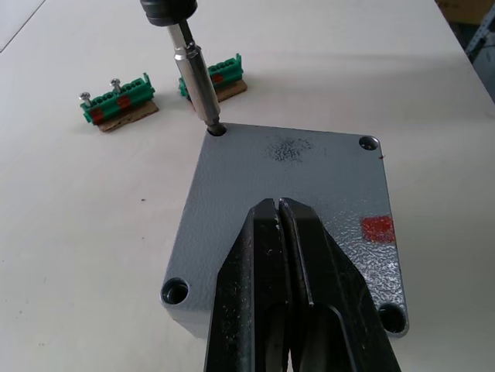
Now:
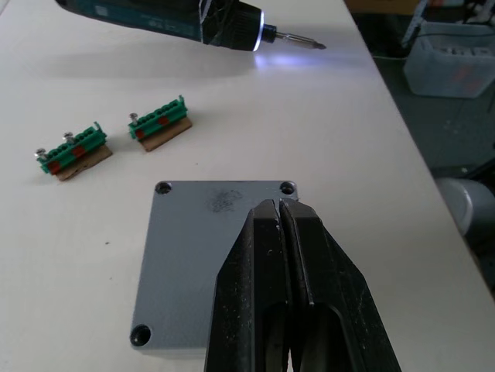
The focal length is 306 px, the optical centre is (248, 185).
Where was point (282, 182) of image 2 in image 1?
[362, 137]
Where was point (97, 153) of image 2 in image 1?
[142, 107]
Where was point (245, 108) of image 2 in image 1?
[306, 77]
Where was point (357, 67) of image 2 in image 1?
[437, 45]
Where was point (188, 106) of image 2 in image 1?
[244, 68]
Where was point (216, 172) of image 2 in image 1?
hidden
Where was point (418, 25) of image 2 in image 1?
[483, 37]
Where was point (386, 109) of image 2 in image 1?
[471, 91]
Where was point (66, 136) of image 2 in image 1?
[113, 82]
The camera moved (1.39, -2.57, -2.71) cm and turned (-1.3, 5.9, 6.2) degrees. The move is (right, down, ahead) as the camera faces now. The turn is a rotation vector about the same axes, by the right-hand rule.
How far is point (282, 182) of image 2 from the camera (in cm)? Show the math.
Match in image 1: (362, 137)
Lens distortion: small
Without the rotation = (362, 137) rotated by (1.3, -5.9, -6.2) degrees = (322, 121)
Shift in y = 121 - 182 = -61 px
Pixels from centre = 121 - 185 = -64 px
Depth = (focal length * move down - pixels from centre * move ahead) / shift = (306 * (-2.57) - (-64) * (-2.71)) / (-61) = (-786.42 - 173.44) / (-61) = -959.86 / (-61) = 15.7 cm
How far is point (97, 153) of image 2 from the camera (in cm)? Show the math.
Match in image 1: (142, 107)
Lens distortion: small
Without the rotation = (142, 107) rotated by (1.3, -5.9, -6.2) degrees = (96, 110)
Shift in y = 110 - 153 = -43 px
Pixels from centre = 110 - 185 = -75 px
Depth = (focal length * move down - pixels from centre * move ahead) / shift = (306 * (-2.57) - (-75) * (-2.71)) / (-43) = (-786.42 - 203.25) / (-43) = -989.67 / (-43) = 23.0 cm
